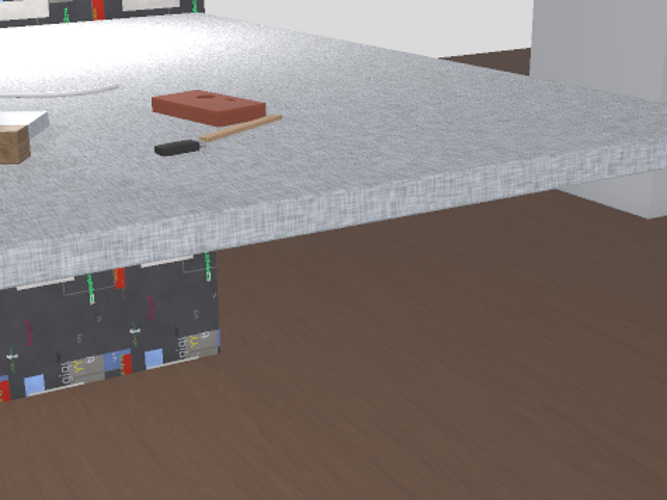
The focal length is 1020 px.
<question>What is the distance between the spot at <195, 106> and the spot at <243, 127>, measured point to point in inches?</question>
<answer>Approx. 2.9 inches</answer>
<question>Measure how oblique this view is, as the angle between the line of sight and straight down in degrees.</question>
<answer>Approx. 71°</answer>
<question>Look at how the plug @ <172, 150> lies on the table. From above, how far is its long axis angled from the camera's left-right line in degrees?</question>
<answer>Approx. 39°</answer>
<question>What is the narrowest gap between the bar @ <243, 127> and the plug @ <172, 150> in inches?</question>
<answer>Approx. 0.6 inches</answer>
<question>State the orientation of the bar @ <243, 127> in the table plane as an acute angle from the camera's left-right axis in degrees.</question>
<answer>Approx. 58°</answer>
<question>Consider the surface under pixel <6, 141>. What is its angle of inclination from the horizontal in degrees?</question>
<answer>Approx. 90°</answer>
